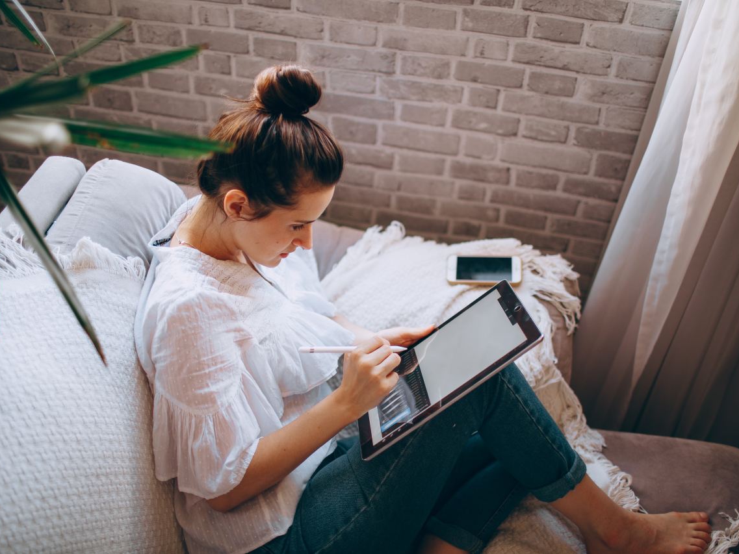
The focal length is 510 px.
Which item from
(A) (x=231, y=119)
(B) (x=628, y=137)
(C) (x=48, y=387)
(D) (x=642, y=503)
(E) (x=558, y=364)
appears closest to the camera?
(C) (x=48, y=387)

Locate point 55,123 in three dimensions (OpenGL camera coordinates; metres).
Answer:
(-0.27, 0.13, -0.45)

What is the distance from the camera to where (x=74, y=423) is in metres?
0.75

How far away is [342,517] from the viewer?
87cm

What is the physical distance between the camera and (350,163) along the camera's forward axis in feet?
5.81

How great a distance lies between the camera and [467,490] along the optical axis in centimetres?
102

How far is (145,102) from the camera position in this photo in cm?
172

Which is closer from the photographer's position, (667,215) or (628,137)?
(667,215)

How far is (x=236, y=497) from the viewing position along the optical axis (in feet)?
2.80

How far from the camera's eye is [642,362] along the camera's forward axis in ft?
4.59

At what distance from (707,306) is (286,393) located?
105 cm

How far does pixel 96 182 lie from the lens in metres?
1.11

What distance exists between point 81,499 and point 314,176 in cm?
59

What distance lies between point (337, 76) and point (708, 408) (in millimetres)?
1462

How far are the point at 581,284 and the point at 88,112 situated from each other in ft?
6.07

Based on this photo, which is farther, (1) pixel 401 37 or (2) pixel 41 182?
(1) pixel 401 37

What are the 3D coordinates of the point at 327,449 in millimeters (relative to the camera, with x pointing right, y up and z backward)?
(-85, -353, -1052)

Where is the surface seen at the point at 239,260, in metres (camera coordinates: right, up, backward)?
(-0.25, 0.03, -0.99)

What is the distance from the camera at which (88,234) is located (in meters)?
1.01

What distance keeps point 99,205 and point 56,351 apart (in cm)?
38

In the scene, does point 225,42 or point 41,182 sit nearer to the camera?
point 41,182

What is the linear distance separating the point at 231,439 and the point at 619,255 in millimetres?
1122

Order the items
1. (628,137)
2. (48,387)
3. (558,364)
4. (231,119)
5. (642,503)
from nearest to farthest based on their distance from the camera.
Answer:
(48,387) < (231,119) < (642,503) < (558,364) < (628,137)
